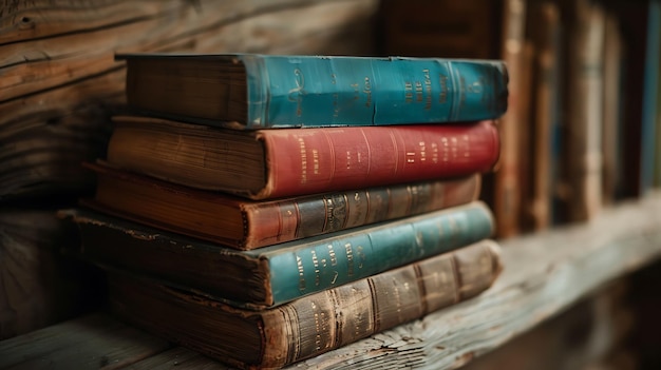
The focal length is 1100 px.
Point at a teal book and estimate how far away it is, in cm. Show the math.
Location: (276, 261)
Endpoints: (76, 252), (491, 233)
Size in pixels = √((491 - 76)² + (252 - 233)²) = 415 px
Actual size ≈ 21.9 cm
Depth = focal length × actual size / size in pixels = 1100 × 21.9 / 415 = 58.0 cm
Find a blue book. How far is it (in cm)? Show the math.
Location: (316, 89)
Endpoints: (129, 85), (506, 92)
Size in pixels = √((506 - 129)² + (92 - 85)²) = 377 px
Actual size ≈ 19.7 cm
Depth = focal length × actual size / size in pixels = 1100 × 19.7 / 377 = 57.5 cm
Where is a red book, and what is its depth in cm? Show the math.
Location: (300, 155)
Endpoints: (107, 158), (496, 155)
Size in pixels = √((496 - 107)² + (158 - 155)²) = 389 px
Actual size ≈ 20.3 cm
Depth = focal length × actual size / size in pixels = 1100 × 20.3 / 389 = 57.4 cm
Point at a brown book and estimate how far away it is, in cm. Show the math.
Location: (265, 214)
Endpoints: (81, 201), (474, 198)
Size in pixels = √((474 - 81)² + (201 - 198)²) = 393 px
Actual size ≈ 20.7 cm
Depth = focal length × actual size / size in pixels = 1100 × 20.7 / 393 = 57.9 cm
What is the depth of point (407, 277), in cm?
62.3
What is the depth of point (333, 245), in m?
0.575
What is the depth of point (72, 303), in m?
0.650
